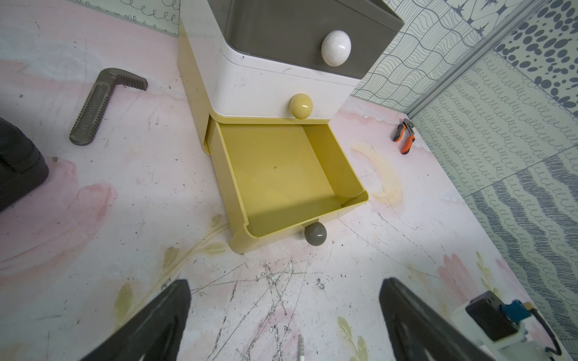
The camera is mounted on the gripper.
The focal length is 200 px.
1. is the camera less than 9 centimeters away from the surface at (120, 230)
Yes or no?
No.
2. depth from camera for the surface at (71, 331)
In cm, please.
15.3 centimeters.
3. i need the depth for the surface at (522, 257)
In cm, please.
54.4 centimeters.
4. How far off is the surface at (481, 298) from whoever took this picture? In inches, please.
8.7 inches.
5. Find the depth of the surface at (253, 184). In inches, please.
11.3 inches.
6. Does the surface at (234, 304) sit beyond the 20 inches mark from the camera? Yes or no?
No.
